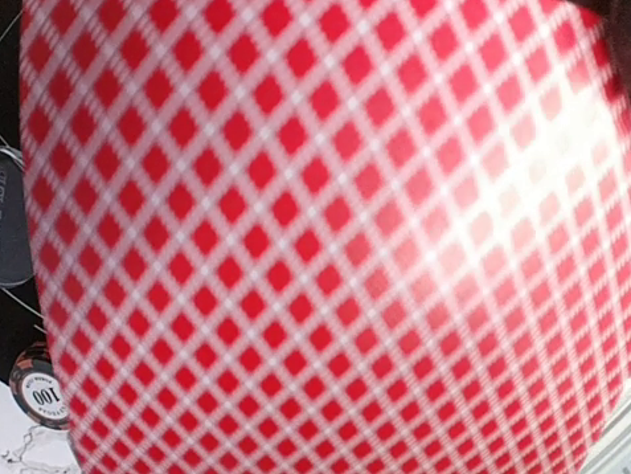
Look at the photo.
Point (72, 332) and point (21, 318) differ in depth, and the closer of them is point (72, 332).
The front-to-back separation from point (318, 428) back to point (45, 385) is 4.8 inches.
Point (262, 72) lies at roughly 1.3 inches from the camera.
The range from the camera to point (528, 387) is 1.6 inches.
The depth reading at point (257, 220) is 1.4 inches.
